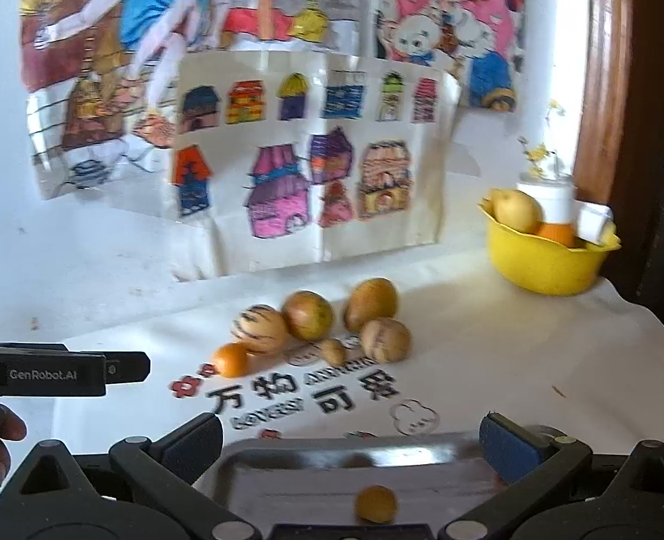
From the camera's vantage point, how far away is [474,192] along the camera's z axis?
58.7 centimetres

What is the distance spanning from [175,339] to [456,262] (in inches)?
16.14

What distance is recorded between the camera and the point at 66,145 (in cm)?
34.0

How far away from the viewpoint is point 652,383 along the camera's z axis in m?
0.34

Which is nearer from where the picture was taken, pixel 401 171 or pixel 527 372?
pixel 527 372

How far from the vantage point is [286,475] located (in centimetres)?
27.7

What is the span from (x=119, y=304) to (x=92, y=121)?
8.74 inches

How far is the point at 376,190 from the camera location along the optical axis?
51.2 cm

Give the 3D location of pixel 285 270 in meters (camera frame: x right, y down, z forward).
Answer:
(-0.060, 0.001, 0.513)

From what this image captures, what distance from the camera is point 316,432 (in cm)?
31.6

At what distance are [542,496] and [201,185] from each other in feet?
1.42

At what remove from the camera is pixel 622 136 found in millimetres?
465

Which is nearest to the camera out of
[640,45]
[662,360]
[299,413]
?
[299,413]

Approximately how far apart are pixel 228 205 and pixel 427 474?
0.35 meters

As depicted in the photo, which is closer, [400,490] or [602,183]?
[400,490]

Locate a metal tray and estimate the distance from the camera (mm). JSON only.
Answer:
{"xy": [293, 474], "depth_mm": 278}

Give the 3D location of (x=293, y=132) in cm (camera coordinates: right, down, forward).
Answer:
(-4.5, -15.8, 43.6)

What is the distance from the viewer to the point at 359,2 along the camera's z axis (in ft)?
1.30
